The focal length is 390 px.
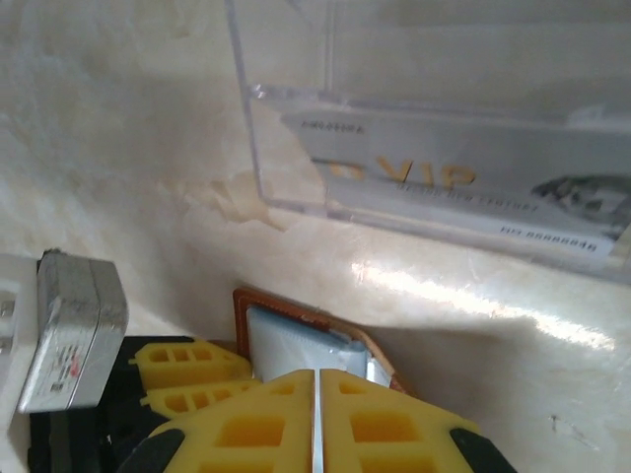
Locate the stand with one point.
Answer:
(286, 118)

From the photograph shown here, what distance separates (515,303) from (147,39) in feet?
0.635

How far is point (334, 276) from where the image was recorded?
0.174 meters

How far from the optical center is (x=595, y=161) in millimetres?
110

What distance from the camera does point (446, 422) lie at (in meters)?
0.065

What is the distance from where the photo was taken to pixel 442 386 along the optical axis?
16.6 cm

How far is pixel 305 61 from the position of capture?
14.4cm

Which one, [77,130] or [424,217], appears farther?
[77,130]

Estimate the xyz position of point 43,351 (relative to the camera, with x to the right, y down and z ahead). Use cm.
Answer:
(-8.3, 3.4, 11.7)

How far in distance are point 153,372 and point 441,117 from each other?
0.169 metres

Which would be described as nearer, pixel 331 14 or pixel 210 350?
pixel 331 14

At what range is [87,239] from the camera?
0.906ft

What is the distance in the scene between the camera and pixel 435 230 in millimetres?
142

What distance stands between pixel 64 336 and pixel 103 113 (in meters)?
0.147

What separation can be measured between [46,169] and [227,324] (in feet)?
0.574

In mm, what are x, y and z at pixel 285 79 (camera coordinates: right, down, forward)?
(-12, -63, 151)

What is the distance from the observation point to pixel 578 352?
131mm

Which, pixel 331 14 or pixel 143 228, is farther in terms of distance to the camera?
pixel 143 228
